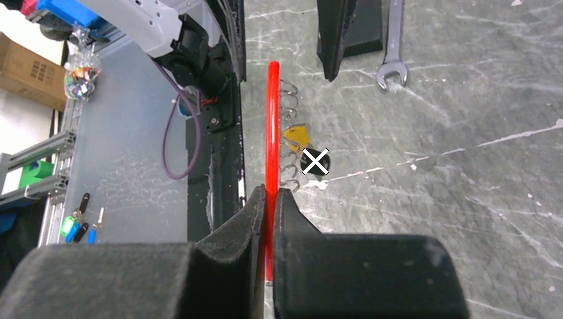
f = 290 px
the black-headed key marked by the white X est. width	3.5 cm
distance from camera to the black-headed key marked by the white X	43.5 cm
